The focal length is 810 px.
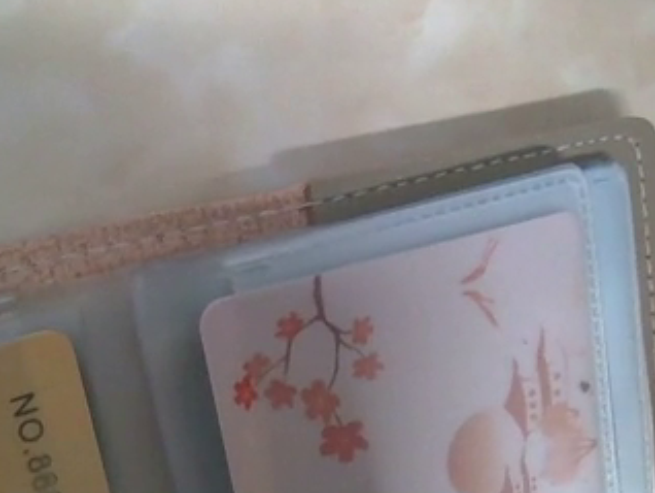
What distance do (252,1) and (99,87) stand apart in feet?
0.072

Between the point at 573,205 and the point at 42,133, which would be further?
the point at 573,205

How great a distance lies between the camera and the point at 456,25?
11.6 cm

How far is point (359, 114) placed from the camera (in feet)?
0.357

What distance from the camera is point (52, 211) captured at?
0.295ft

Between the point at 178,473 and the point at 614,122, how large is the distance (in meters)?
0.088

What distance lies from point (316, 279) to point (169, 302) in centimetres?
1.8

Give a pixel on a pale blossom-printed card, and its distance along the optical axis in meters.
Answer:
[431,444], 0.104 meters

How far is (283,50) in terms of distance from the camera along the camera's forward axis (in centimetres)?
10.3

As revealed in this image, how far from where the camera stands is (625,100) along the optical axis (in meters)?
0.133

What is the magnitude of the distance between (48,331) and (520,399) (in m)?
0.063

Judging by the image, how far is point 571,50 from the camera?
0.127 m

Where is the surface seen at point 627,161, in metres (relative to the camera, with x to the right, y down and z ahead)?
(0.048, -0.013, 0.133)

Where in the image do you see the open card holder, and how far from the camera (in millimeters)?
(643, 263), 127 millimeters

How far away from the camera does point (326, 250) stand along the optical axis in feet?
0.317

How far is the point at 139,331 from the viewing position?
86mm

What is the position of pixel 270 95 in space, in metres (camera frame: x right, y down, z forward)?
(-0.007, -0.018, 0.103)

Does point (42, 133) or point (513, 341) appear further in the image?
point (513, 341)

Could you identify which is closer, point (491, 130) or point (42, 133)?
point (42, 133)
